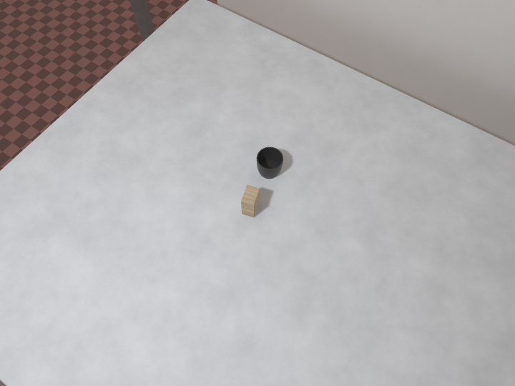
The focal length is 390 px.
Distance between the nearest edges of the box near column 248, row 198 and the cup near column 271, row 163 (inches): 2
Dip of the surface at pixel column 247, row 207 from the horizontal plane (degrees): 90
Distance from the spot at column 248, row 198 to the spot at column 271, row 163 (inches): 5
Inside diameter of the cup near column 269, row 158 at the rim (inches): 2
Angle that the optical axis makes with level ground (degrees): 64
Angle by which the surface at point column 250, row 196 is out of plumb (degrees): 90
